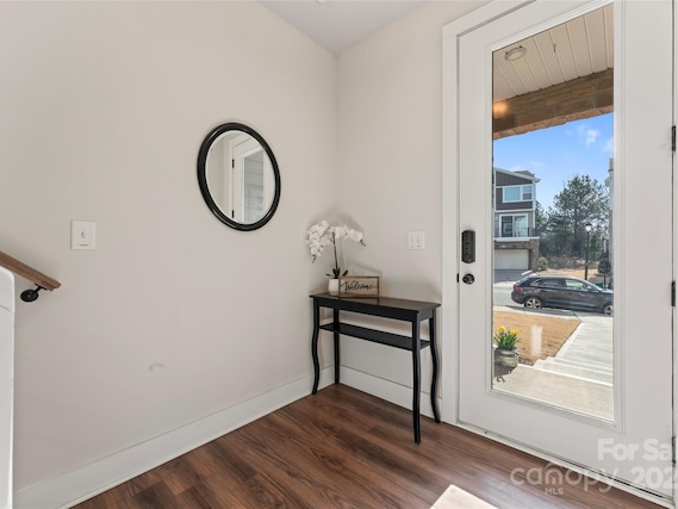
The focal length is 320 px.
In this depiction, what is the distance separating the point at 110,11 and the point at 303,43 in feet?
4.10

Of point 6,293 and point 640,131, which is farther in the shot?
point 640,131

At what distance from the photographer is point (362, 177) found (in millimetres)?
2410

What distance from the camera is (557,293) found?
1.61m

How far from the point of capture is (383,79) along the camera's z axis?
2.29 metres

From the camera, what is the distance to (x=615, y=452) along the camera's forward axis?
4.72 ft

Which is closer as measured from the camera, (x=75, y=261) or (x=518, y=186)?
(x=75, y=261)

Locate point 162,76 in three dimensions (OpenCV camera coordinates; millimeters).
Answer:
(-903, -911, 1649)

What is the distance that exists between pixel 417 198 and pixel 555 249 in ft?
2.73

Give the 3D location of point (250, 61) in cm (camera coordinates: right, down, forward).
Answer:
(-56, -122, 203)

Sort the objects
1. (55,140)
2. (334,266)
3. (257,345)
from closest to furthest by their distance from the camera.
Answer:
(55,140), (257,345), (334,266)

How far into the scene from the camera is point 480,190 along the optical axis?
1.83m

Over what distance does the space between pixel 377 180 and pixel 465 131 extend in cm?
67

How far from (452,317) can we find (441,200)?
28.2 inches

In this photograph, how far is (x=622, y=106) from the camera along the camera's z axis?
141cm

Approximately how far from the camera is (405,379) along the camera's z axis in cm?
217

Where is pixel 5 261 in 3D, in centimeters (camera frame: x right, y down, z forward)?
(-116, 3, 112)

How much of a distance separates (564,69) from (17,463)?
294 centimetres

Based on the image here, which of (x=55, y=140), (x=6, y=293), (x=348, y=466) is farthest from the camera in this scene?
(x=348, y=466)

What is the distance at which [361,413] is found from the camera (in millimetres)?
2080

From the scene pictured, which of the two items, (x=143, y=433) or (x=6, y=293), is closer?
(x=6, y=293)

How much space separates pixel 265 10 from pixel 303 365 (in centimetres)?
243

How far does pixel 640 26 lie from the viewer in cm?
137
